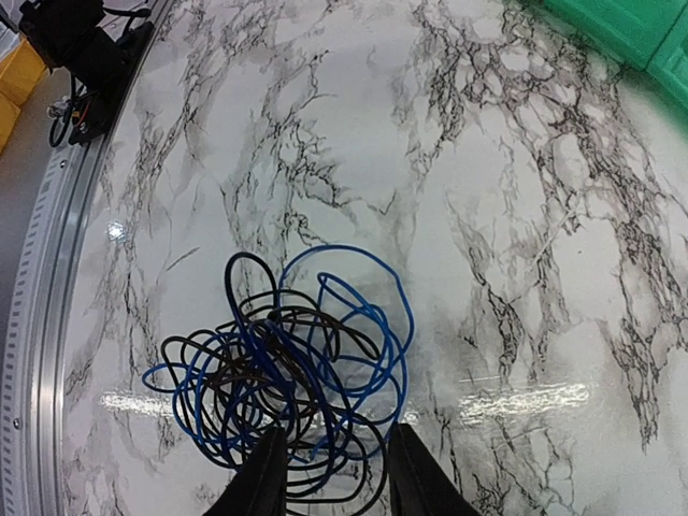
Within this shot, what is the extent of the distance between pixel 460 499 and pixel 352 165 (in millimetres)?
193

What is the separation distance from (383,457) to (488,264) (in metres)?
0.109

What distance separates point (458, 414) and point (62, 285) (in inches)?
12.55

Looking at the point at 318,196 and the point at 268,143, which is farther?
the point at 268,143

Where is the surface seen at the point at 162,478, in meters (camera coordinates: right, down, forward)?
(-0.105, 0.136, 0.181)

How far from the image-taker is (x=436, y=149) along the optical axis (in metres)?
0.210

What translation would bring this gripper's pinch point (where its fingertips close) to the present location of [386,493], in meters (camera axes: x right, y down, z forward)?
(0.023, 0.063, 0.058)

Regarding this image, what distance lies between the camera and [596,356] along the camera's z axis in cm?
14.6

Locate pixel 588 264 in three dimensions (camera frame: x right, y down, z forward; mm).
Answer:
(132, 5, 162)

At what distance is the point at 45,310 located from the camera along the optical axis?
0.262m

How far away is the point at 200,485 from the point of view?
175mm

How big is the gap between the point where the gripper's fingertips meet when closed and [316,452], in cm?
8.7

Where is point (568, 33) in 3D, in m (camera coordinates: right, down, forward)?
(0.184, -0.175, 0.217)

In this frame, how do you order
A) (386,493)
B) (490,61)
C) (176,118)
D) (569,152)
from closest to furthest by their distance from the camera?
(386,493) → (569,152) → (490,61) → (176,118)

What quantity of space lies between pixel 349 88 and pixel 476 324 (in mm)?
179

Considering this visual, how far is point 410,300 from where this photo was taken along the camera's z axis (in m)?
0.183

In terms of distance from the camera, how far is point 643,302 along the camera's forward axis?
146 millimetres

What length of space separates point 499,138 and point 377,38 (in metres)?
0.135

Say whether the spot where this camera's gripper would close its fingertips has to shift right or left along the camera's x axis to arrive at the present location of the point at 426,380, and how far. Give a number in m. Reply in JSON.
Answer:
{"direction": "right", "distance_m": 0.042}

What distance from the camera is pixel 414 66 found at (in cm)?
23.9

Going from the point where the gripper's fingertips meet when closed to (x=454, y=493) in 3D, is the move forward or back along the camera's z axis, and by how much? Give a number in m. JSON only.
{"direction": "back", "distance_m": 0.034}

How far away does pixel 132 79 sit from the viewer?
35.1cm

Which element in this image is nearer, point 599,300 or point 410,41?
point 599,300

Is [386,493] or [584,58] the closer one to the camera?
[386,493]

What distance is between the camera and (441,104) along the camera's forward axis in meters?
0.220

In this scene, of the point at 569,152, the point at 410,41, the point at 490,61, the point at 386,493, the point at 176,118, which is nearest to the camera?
the point at 386,493
